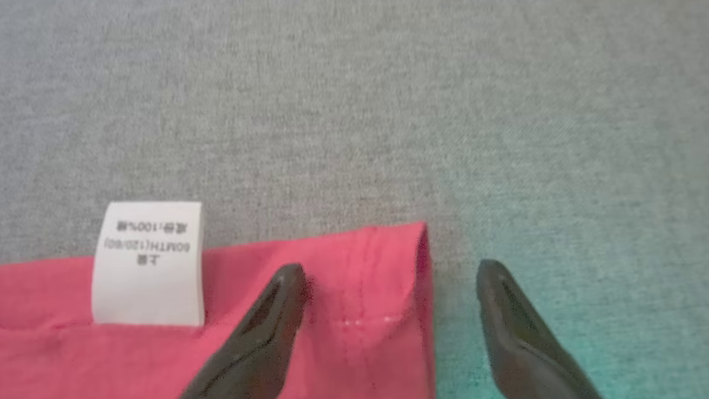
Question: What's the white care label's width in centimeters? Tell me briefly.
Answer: The breadth of the white care label is about 2.7 cm.

